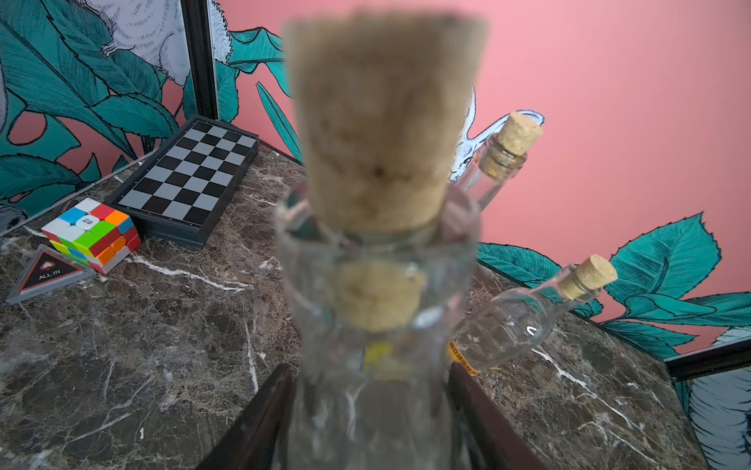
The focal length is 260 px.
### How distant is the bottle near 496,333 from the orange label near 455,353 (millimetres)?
About 69 millimetres.

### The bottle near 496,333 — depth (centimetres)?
Looks like 27.0 centimetres.

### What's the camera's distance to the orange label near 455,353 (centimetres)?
It's roughly 31.9 centimetres from the lens.

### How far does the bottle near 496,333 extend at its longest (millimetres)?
I'd say 186 millimetres.

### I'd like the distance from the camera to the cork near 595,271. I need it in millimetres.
Around 206 millimetres.

